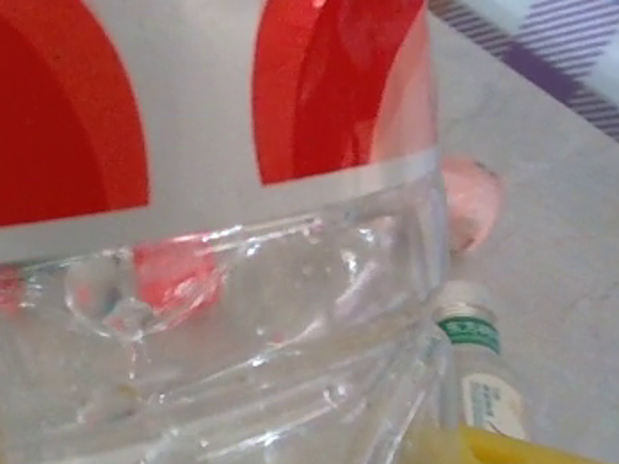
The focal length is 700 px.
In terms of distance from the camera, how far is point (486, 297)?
0.440 meters

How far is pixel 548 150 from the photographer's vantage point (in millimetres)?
643

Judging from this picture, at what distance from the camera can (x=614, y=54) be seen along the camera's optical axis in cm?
72.7

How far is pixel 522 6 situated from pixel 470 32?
0.231 ft

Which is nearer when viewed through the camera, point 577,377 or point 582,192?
point 577,377

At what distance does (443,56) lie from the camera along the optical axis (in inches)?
27.86

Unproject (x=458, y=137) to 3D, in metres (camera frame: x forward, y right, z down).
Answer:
(0.621, 0.126, -0.082)

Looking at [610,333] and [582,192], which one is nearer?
[610,333]

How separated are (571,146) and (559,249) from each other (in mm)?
142

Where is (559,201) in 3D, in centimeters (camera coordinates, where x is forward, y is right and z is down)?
(59.6, 19.9, -2.5)

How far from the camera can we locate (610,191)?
0.624 meters

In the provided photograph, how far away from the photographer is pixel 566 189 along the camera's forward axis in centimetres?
61.0

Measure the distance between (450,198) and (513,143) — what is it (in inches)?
7.35

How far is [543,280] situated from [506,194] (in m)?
0.085

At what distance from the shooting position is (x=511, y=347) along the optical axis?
47.9 centimetres

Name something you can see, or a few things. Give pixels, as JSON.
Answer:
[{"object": "red-label bottle", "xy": [77, 29]}]

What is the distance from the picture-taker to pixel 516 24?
0.784 m
